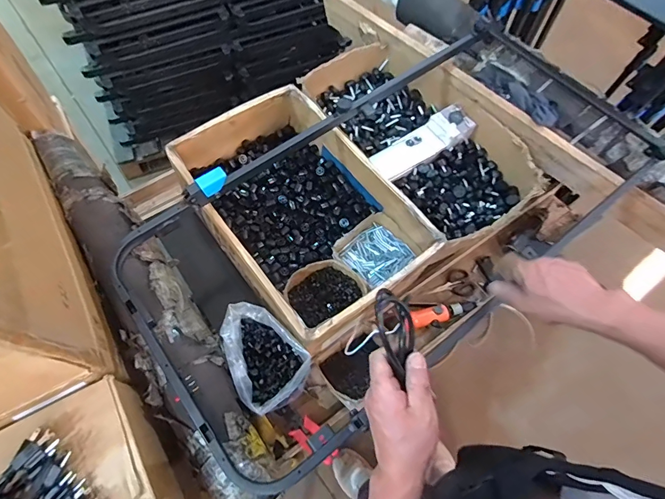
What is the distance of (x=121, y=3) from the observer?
1.179 meters

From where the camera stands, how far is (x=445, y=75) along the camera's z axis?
1.012 m

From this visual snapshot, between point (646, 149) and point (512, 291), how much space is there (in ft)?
1.872

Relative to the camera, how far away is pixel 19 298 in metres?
0.400

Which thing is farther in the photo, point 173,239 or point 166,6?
point 166,6

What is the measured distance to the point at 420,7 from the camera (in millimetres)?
1131

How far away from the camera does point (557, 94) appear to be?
0.953m

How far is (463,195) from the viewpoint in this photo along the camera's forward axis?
1006mm

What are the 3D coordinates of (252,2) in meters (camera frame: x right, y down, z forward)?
(-0.291, -0.880, 1.391)

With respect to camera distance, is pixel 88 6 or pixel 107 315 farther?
pixel 88 6

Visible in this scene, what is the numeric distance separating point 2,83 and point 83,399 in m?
0.608

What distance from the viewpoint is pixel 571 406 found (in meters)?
1.426

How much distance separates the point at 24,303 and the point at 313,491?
1.195 metres

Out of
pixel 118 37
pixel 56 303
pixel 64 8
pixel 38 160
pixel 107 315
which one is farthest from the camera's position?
pixel 118 37

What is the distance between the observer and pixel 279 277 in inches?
33.56

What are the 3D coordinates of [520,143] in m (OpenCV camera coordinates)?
(0.431, -0.247, 0.973)

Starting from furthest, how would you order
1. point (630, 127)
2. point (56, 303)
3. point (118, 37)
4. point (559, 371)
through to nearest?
point (559, 371) > point (118, 37) > point (630, 127) > point (56, 303)

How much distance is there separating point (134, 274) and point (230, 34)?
1.140 meters

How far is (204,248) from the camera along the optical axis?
0.985 meters

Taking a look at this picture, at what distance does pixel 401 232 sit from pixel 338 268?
0.163 meters

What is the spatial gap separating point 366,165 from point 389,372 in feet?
1.659

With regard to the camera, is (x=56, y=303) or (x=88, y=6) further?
(x=88, y=6)

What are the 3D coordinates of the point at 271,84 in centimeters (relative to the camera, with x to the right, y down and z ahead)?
(-27.9, -74.3, 176.9)
